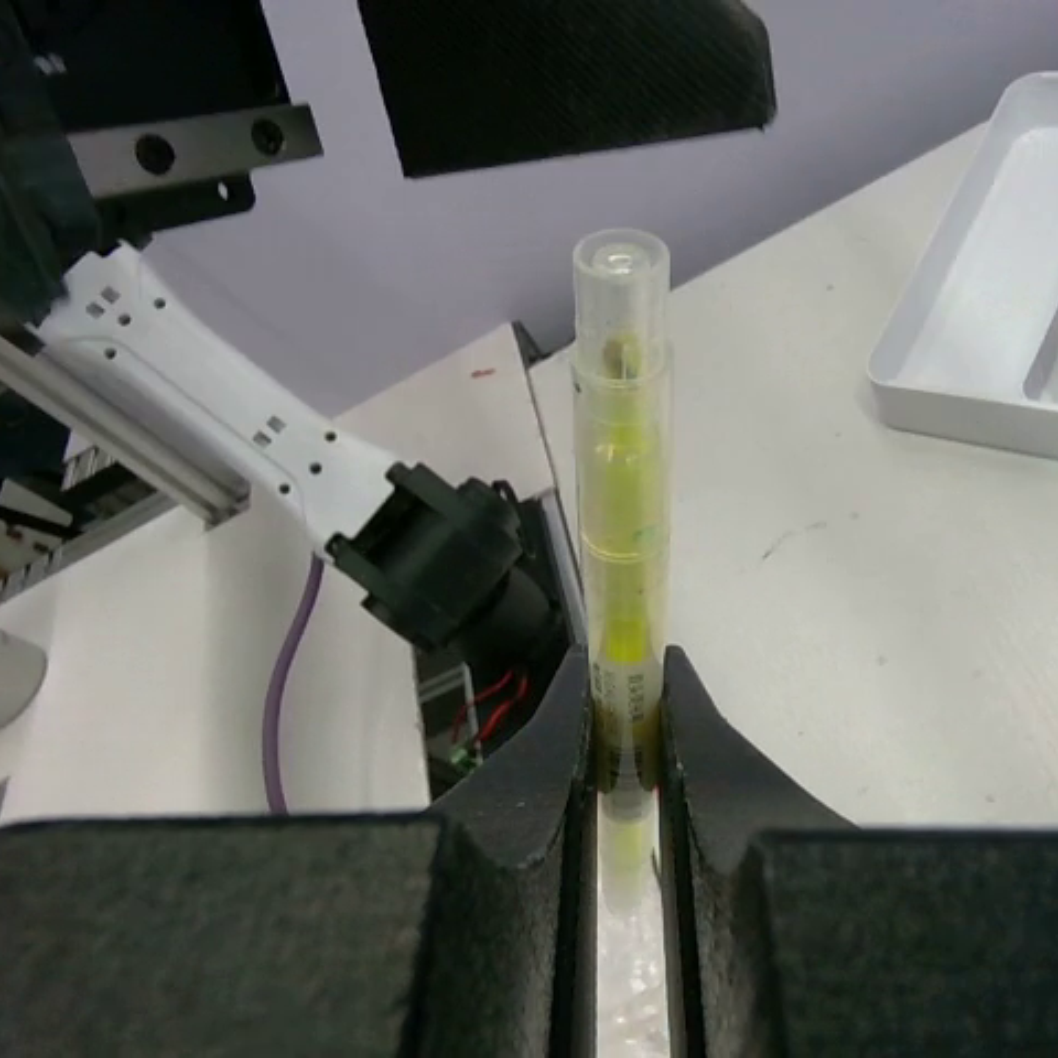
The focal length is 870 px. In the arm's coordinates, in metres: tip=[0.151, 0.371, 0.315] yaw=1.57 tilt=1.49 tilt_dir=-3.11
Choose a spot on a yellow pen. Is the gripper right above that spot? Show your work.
Yellow pen: at (620, 486)
Where the gripper would land: (914, 946)
Offset right in the picture ≈ 0.022 m, after correcting for the viewing angle (in raw pixels, the point is left of the landing spot)
Offset up in the picture ≈ -0.011 m, after correcting for the viewing angle (in raw pixels, the point is above the landing spot)
Picture right, in the arm's axes = (cos(yaw), sin(yaw)) = (cos(1.57), sin(1.57)) = (0.001, 1.000)
Picture up, in the arm's axes = (-sin(yaw), cos(yaw)) = (-1.000, 0.001)
Move = offset right × picture right + offset up × picture up = 0.022 × (0.001, 1.000) + (-0.011) × (-1.000, 0.001) = (0.011, 0.022) m
New position = tip + move = (0.151, 0.371) + (0.011, 0.022) = (0.162, 0.393) m
Distance to move = √(0.011² + 0.022²) = 0.025 m
Lined up (within 0.02 m)? 0.025 ≥ 0.02, so no
